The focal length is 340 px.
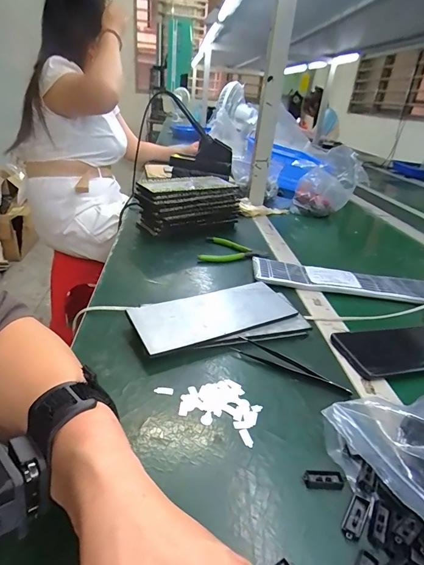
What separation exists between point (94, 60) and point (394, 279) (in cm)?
102.2

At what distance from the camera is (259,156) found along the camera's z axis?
84.8 centimetres

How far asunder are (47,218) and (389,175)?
1.58 m

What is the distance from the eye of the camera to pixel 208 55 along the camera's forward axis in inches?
90.40

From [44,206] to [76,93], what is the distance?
355mm

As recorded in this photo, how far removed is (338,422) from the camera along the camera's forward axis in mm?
270

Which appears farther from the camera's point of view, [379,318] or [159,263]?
[159,263]

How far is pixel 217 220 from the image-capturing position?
721 millimetres

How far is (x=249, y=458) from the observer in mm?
278

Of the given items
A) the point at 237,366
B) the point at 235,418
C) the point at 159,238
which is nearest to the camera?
the point at 235,418

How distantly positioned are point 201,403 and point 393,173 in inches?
70.28

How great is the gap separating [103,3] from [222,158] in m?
0.61

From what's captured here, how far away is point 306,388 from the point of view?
0.35 metres

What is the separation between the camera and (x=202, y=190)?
0.68 meters

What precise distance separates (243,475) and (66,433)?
14.4cm

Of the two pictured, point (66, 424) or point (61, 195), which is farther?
point (61, 195)

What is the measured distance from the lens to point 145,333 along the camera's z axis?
1.203 ft

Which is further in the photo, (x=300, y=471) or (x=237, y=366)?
(x=237, y=366)

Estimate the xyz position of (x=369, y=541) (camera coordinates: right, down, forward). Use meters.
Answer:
(0.106, 0.175, 0.230)

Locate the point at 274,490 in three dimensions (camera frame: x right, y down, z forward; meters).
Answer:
(0.047, 0.156, 0.256)

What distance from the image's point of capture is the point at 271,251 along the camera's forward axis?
65.3cm

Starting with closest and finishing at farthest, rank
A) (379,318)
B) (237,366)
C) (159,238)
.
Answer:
(237,366) → (379,318) → (159,238)

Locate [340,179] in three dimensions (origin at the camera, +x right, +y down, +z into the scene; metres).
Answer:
(0.334, -0.266, 0.882)
